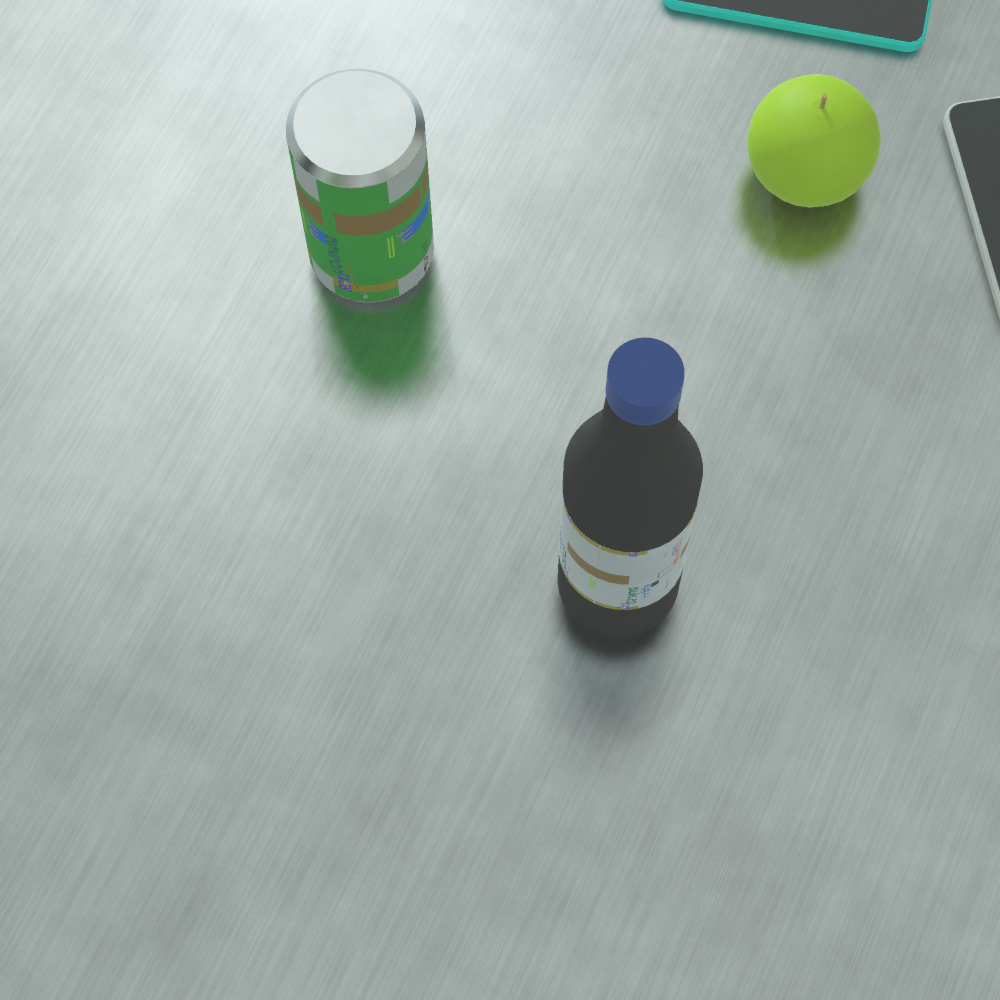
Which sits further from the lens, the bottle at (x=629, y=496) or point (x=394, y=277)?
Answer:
Point (x=394, y=277).
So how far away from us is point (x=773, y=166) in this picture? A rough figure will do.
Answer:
104 cm.
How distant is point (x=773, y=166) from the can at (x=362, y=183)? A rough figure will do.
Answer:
22 cm.
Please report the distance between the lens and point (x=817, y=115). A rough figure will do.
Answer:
103 cm.
